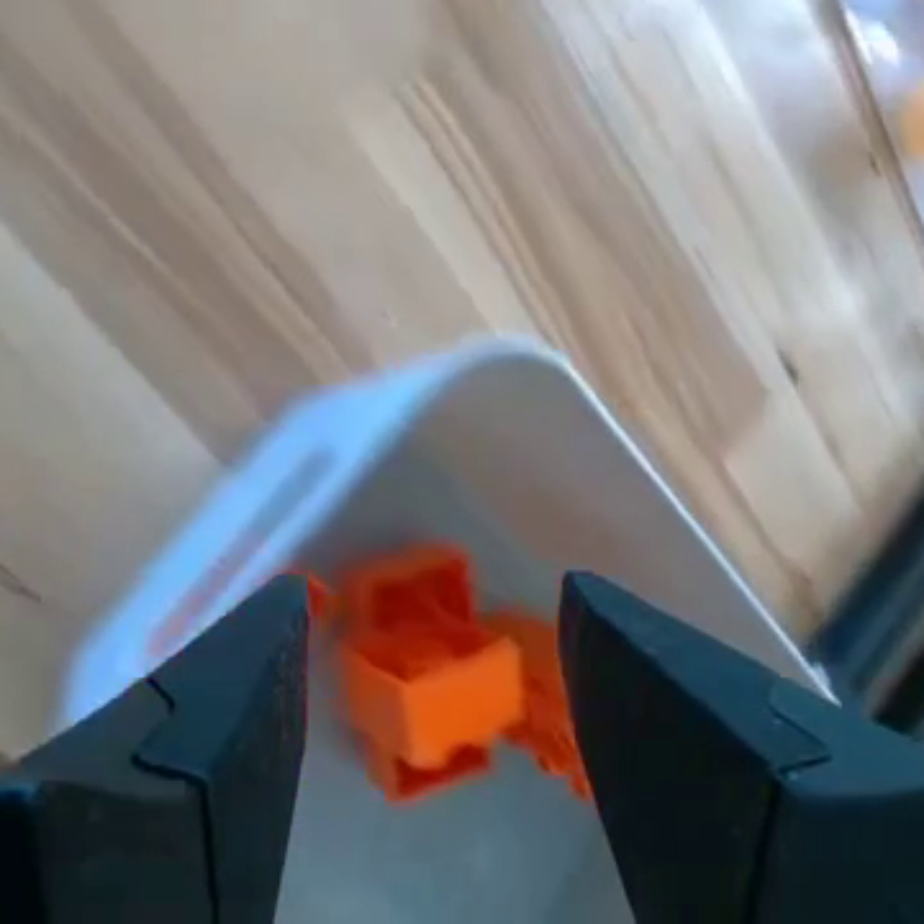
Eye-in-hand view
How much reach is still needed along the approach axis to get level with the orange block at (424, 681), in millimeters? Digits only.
64

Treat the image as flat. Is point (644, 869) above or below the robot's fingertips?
below

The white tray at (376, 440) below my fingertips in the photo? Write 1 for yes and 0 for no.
0

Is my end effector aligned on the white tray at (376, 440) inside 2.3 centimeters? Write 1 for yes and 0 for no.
1

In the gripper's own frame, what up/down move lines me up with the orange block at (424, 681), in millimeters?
57 down

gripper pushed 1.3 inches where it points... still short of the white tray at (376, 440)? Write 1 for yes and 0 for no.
1

